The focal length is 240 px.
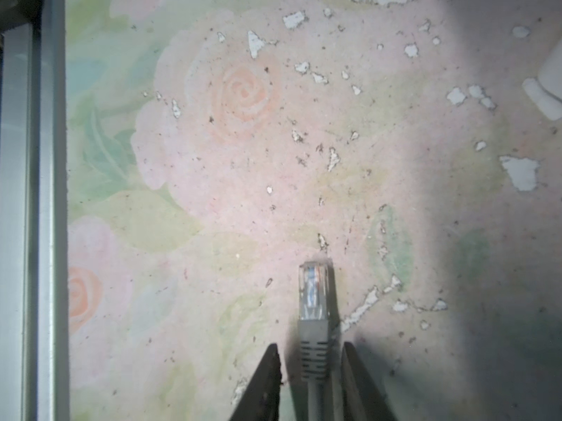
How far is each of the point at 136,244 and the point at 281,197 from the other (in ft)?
0.265

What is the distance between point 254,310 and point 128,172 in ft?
0.330

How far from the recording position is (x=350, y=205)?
0.107 meters

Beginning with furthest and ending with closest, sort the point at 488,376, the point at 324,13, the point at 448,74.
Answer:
the point at 324,13 → the point at 448,74 → the point at 488,376

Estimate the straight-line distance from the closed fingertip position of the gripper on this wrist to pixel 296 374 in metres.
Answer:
0.016

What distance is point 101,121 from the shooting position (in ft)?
0.504

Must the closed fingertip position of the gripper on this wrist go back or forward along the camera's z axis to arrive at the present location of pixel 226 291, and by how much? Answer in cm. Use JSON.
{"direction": "forward", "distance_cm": 2.4}

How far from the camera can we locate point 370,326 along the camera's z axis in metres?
0.096

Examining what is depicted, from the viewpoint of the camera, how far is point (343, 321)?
99 mm

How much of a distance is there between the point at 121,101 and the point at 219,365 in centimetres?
14.8

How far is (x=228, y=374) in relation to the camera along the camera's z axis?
109 millimetres

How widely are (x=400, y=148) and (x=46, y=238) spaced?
196 millimetres

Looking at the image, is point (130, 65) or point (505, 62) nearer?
point (505, 62)

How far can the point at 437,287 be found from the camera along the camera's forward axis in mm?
92

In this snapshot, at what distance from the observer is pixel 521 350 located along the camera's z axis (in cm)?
8.0

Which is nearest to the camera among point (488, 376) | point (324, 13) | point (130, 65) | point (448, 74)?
point (488, 376)

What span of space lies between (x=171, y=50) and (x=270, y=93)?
68 millimetres

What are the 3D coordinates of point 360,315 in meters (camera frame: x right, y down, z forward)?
(0.035, 0.043, 0.098)

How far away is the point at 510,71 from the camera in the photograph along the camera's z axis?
99 millimetres

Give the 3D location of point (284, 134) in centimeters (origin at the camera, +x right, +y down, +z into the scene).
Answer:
(0.3, -3.6, 12.2)

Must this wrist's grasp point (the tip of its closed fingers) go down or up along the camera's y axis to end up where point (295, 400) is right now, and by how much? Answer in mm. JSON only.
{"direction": "down", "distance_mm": 22}

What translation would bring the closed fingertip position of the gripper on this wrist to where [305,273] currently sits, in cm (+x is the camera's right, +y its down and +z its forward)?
(0.1, -2.9, 0.8)

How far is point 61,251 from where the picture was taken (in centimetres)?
14.5

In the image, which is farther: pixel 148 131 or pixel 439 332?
pixel 148 131

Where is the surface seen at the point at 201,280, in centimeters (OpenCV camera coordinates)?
(-3.8, 3.3, 12.0)

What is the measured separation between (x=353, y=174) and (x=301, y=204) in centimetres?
2.8

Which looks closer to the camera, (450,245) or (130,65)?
(450,245)
